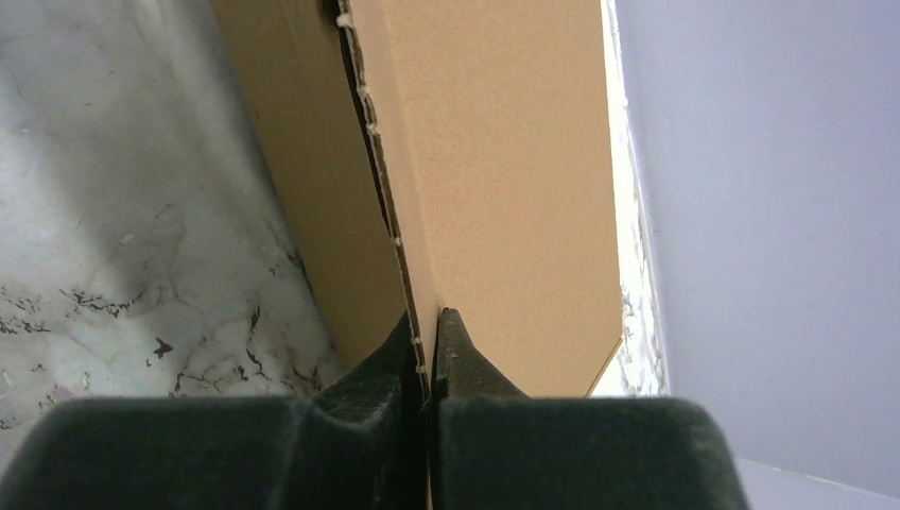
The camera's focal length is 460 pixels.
In the gripper's forward direction, the gap from the tips to the cardboard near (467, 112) measures 7.6 cm.
To line up with the cardboard, the gripper must shift right.
